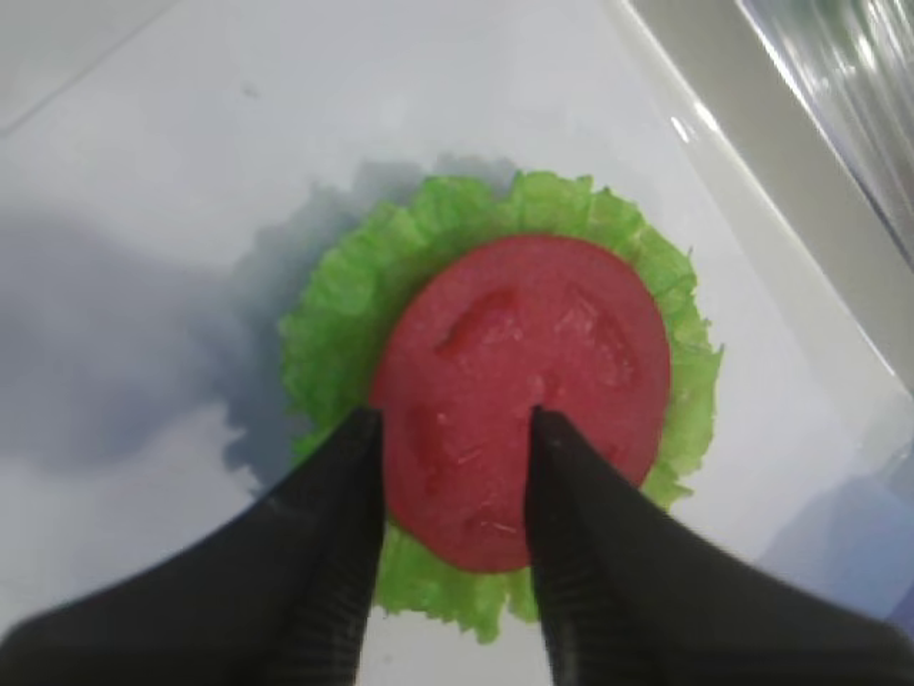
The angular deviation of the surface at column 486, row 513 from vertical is 84 deg.
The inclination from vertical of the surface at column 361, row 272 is 81 deg.
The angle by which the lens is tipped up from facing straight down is 24 deg.
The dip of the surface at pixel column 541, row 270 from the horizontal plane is 17 deg.
